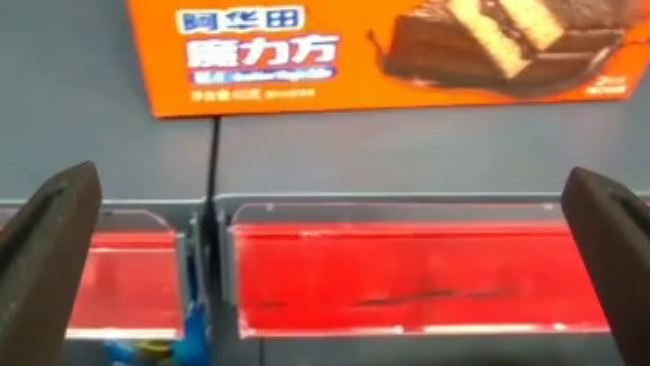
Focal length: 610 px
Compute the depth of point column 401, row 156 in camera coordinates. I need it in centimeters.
around 21.4 cm

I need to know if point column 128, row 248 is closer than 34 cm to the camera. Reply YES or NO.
YES

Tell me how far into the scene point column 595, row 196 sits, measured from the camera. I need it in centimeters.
around 11.5 cm

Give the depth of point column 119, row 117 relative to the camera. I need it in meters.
around 0.222 m

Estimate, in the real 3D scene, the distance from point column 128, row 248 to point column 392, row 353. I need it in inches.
around 17.4 in

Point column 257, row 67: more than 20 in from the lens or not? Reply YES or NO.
NO

